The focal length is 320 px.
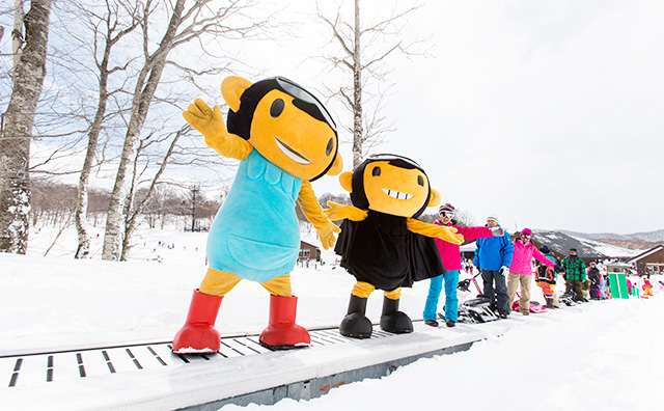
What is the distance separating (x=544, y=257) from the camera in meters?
7.01

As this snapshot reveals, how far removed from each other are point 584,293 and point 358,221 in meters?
11.3

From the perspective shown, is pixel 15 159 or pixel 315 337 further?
pixel 15 159

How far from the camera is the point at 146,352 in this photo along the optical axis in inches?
77.8

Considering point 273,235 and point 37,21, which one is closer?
point 273,235

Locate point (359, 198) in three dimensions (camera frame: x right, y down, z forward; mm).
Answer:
(268, -66, 3090)

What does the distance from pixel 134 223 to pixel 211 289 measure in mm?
8678

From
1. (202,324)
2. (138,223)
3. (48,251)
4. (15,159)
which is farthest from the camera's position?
(138,223)

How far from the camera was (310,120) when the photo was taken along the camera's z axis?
7.63 ft

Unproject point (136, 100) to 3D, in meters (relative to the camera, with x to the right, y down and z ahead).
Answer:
(-4.25, -2.29, 6.88)

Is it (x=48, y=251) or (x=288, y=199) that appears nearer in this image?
(x=288, y=199)

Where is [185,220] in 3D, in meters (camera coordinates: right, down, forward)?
(-25.05, 2.57, 54.03)

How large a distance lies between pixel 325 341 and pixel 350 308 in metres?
0.49

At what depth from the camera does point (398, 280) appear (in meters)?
2.99

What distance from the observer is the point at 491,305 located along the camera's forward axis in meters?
5.06

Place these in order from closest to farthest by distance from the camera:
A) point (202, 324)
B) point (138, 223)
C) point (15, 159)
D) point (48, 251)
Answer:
point (202, 324), point (15, 159), point (48, 251), point (138, 223)

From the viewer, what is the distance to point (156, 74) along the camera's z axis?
23.0ft

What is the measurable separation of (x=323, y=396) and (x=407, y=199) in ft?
5.91

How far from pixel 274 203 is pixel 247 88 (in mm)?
876

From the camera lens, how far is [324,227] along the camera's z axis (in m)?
2.66

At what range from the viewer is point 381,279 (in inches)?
115

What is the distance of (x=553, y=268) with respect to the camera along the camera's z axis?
7180mm

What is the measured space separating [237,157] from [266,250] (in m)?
0.71
